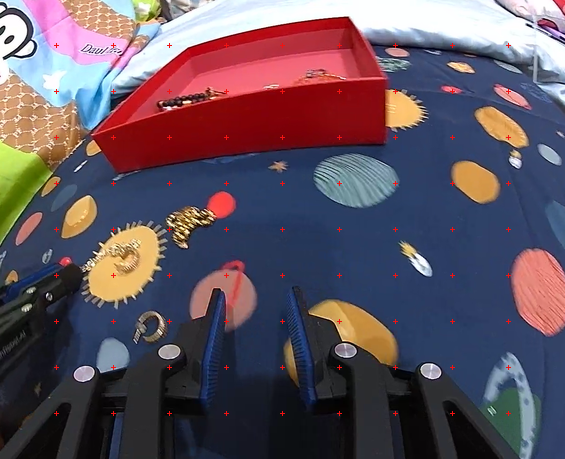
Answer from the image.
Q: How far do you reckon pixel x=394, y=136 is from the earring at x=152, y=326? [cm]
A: 20.0
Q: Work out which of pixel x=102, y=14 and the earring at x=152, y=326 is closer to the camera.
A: earring at x=152, y=326
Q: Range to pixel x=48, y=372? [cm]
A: 12.0
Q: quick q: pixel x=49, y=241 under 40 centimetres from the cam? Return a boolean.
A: true
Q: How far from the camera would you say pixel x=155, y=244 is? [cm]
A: 17.3
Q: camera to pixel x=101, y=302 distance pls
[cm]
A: 15.0
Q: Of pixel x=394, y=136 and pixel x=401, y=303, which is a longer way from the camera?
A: pixel x=394, y=136
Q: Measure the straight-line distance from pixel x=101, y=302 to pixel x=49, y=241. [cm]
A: 12.2
